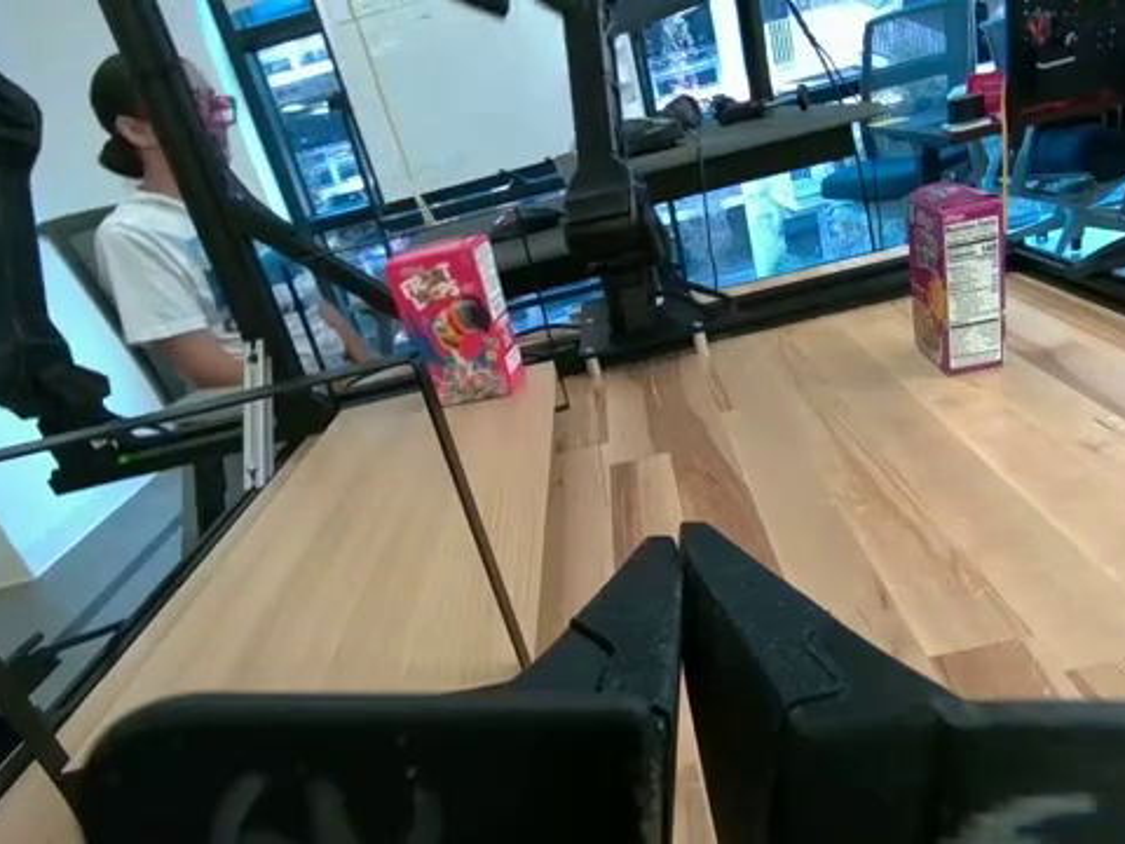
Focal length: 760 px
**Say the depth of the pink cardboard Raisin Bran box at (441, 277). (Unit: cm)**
It's 57.2 cm away.

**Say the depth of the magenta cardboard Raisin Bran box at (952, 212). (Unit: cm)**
It's 51.2 cm away.

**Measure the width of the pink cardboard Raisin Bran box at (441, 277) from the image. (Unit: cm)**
Approximately 8.0 cm.

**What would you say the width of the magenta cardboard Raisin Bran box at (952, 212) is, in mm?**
Somewhere near 67 mm.

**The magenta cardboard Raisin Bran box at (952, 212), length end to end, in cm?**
It's 13.3 cm long.

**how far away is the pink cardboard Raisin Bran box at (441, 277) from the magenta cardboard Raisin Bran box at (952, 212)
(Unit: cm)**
I'd say 36.5 cm.

